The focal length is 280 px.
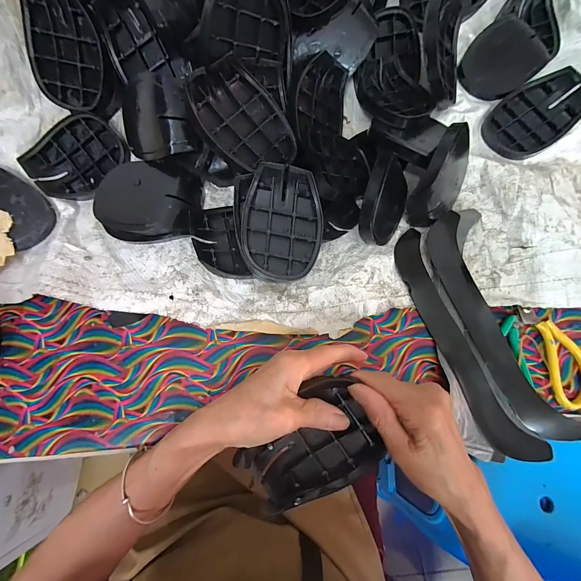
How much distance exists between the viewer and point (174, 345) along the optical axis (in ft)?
1.13

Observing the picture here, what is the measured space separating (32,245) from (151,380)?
239 mm

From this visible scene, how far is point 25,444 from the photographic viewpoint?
30.6cm

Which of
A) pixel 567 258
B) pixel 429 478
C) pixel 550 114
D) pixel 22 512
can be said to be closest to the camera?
pixel 429 478

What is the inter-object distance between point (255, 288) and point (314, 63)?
0.29 meters

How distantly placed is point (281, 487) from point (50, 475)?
2.830 feet

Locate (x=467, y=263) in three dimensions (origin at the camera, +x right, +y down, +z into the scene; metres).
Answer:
(0.231, -0.036, 0.370)

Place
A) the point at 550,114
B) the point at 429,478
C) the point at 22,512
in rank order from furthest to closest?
the point at 22,512, the point at 550,114, the point at 429,478

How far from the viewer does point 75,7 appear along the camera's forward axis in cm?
33.0

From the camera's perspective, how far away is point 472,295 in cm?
34.5

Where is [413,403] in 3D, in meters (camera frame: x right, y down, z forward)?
(0.095, 0.088, 0.221)

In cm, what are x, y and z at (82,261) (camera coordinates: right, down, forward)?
(-25.7, -3.6, 35.1)

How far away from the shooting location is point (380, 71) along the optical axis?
1.305 feet

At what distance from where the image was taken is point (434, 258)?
14.51 inches

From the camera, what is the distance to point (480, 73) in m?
0.41

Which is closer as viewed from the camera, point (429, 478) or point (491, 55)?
point (429, 478)

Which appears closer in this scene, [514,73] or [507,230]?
[507,230]

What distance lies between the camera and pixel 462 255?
371mm

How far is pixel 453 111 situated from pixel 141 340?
0.52 meters

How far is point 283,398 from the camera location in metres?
0.23

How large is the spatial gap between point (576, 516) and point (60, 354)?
2.881 ft

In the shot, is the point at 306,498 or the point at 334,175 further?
the point at 334,175

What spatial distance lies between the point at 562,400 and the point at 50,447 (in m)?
0.58
